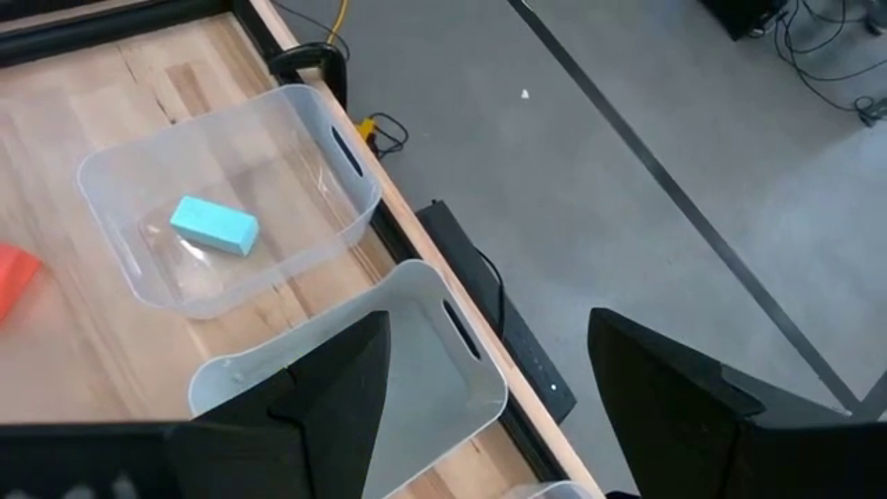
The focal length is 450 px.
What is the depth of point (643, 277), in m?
1.566
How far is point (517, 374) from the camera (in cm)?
42.9
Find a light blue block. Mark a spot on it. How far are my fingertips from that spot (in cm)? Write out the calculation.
Where the fingertips would meet: at (495, 327), depth ≈ 10.9 cm
Light blue block: at (211, 223), depth ≈ 38.4 cm
Forward = object depth − fingertip depth = 38.4 − 10.9 = 27.5 cm
Right of the fingertips ≈ -21.7 cm
Down from the fingertips ≈ -4.2 cm
Total distance = √(forward² + right² + down²) = √(27.5² + (-21.7)² + (-4.2)²) = 35.3 cm
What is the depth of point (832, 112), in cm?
221.4
